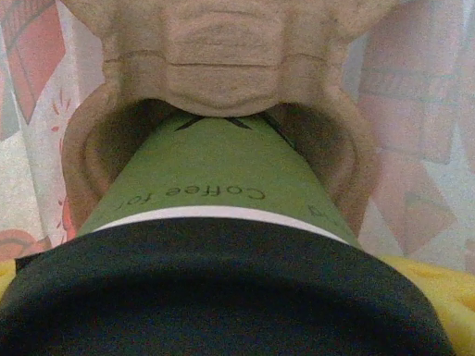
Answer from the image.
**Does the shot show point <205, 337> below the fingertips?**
yes

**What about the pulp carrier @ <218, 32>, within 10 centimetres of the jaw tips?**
yes

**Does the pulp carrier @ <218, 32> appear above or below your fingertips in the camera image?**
above

